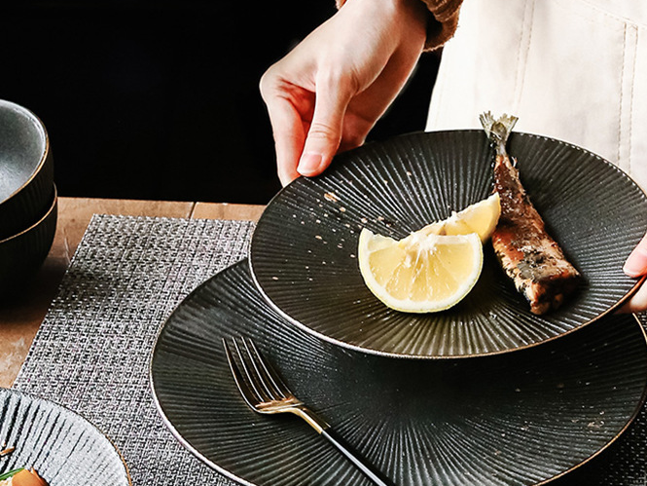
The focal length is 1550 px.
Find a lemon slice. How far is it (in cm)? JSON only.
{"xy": [420, 269], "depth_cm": 80.1}
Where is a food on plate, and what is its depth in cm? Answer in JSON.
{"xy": [525, 233], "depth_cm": 83.0}
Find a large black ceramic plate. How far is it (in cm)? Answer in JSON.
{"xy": [392, 405], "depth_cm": 79.6}
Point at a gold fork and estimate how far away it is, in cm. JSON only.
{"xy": [284, 401], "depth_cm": 79.1}
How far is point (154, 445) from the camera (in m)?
0.806
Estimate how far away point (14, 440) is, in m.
0.774
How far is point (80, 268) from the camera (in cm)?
93.3
